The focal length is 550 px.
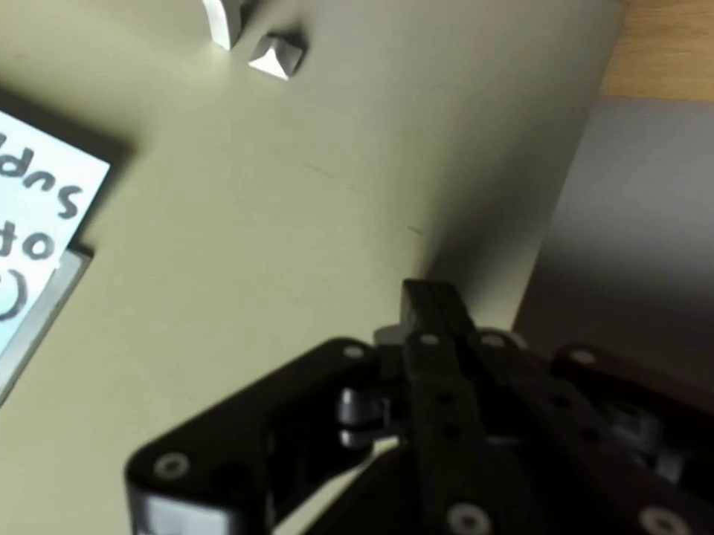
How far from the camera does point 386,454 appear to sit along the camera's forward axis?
9.4 cm

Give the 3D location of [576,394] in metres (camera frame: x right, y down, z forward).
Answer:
(0.040, 0.024, 0.104)

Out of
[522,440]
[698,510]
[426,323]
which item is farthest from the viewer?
[426,323]

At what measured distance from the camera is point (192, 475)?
3.37 inches

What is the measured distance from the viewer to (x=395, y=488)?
85mm

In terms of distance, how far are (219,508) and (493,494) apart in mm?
41

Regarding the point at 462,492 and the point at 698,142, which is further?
the point at 698,142

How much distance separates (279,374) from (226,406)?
0.01 m

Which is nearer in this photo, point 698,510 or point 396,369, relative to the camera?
point 698,510

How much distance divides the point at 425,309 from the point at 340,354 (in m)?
0.04

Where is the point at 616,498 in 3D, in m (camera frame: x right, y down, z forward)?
(0.034, 0.031, 0.075)

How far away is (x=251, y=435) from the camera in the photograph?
0.10m

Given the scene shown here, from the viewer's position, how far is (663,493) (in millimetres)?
77

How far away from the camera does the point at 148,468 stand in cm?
8.7

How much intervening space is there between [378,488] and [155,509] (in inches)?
1.34

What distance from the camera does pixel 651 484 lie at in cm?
7.8

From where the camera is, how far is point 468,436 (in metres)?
0.09
